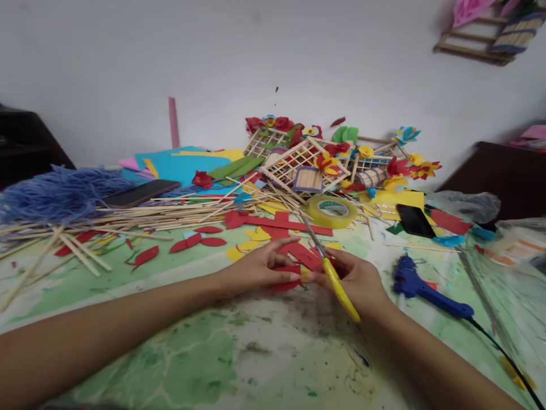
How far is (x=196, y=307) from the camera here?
0.237 m

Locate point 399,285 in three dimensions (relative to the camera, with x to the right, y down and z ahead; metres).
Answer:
(0.218, 0.185, 0.284)

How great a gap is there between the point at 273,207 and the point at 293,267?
252 mm

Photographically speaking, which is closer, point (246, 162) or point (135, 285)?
point (135, 285)

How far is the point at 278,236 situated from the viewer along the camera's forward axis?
0.390 m

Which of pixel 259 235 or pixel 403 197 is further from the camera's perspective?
pixel 403 197

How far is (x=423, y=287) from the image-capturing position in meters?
0.271

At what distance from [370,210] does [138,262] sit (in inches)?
22.00

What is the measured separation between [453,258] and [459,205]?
0.312 metres

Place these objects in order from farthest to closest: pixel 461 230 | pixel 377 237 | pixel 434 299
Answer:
pixel 461 230, pixel 377 237, pixel 434 299

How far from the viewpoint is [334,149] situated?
573mm

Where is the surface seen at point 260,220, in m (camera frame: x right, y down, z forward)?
(-0.028, 0.048, 0.430)

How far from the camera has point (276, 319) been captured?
0.790 feet

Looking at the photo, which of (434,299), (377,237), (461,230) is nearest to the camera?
(434,299)

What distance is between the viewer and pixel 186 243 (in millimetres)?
354

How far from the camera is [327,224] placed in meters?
0.434

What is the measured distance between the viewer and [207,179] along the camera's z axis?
0.488 metres

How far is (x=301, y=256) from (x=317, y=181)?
10.15 inches

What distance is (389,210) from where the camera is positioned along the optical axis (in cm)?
51.4

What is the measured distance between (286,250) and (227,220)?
15.9 centimetres

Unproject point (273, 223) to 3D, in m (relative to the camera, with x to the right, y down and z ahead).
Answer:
(0.001, 0.058, 0.421)

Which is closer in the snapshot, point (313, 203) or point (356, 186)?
point (313, 203)

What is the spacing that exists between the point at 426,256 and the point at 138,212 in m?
0.638
